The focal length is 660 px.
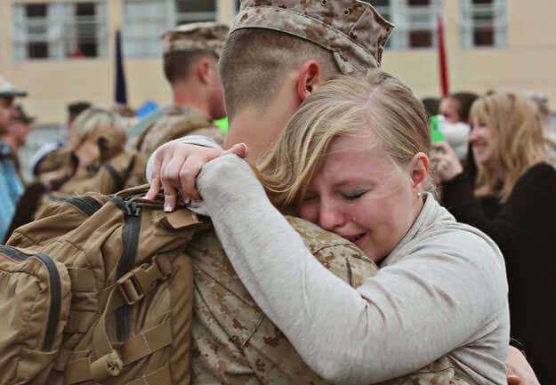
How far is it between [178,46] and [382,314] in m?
3.05

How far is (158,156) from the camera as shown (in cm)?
160

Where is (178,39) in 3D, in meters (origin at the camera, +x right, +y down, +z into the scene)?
(-0.61, -0.94, 4.01)

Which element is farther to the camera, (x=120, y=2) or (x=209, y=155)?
(x=120, y=2)

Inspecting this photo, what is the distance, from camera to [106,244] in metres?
1.40

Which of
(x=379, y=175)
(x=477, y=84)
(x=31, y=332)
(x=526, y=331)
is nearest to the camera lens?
(x=31, y=332)

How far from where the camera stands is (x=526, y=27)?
18062 mm

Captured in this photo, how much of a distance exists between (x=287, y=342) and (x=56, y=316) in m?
0.47

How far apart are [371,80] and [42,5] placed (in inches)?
763

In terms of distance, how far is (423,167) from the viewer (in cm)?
170

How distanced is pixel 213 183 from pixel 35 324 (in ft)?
1.48

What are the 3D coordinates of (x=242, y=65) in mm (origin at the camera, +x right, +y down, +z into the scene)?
(-106, -380, 1959)

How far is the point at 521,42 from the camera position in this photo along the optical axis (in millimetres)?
18141

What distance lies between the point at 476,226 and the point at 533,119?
1.12m

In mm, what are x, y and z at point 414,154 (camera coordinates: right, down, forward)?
(345, -97, 1662)

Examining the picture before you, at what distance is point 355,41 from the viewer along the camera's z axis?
1911mm

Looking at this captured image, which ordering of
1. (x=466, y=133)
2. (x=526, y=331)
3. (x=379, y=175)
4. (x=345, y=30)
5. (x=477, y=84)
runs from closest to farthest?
1. (x=379, y=175)
2. (x=345, y=30)
3. (x=526, y=331)
4. (x=466, y=133)
5. (x=477, y=84)

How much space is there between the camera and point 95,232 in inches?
56.4

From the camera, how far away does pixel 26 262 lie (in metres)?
1.38

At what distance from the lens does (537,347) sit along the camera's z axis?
3.42 metres

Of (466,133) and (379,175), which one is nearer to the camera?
(379,175)

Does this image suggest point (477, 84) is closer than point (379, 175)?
No

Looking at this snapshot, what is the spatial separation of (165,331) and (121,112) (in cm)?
634
